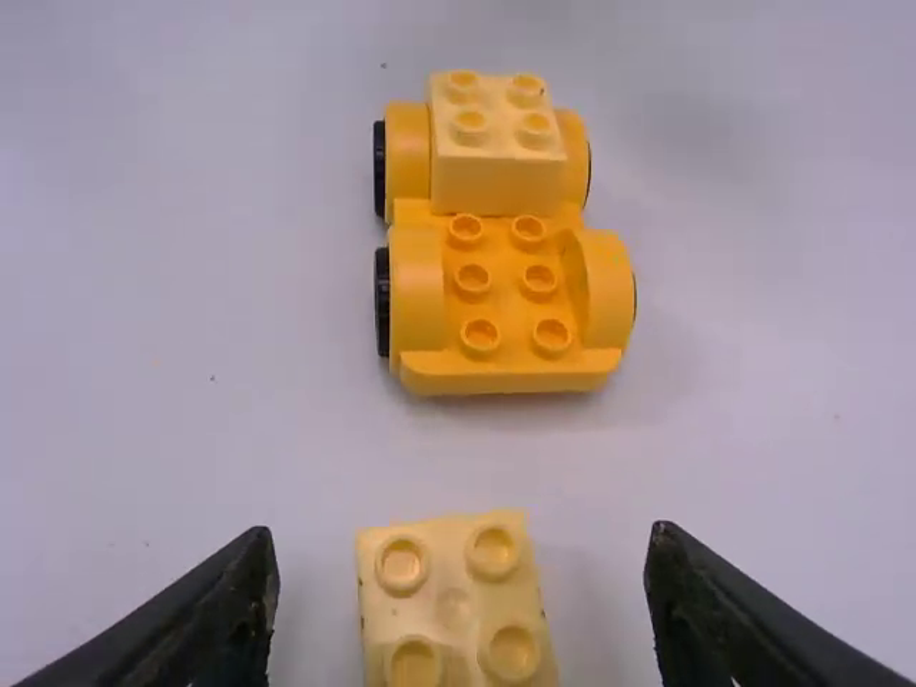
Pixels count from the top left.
(1) Work out how much the end effector should move sideways and vertically to point at the light yellow block @ 450,593.
Solution: Left 2 mm / down 6 mm
